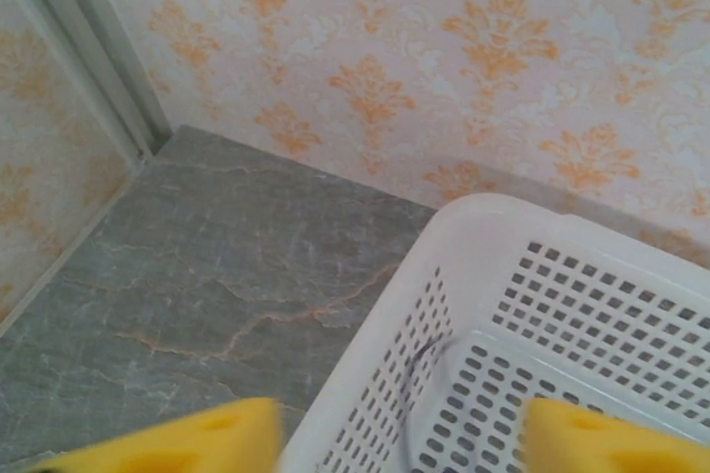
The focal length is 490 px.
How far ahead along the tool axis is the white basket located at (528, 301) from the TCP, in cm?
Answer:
18.8 cm
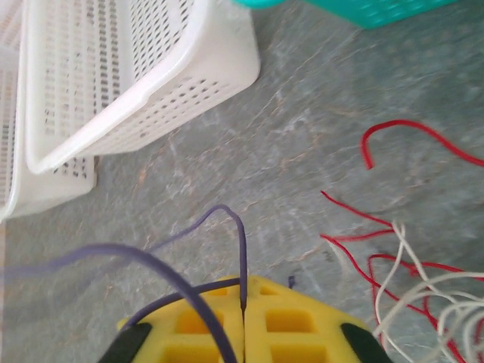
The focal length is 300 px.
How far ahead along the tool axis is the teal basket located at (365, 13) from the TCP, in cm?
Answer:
12.4 cm
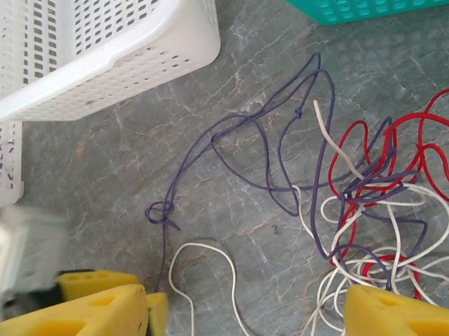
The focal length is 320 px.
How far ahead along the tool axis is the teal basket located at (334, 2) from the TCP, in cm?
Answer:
15.2 cm
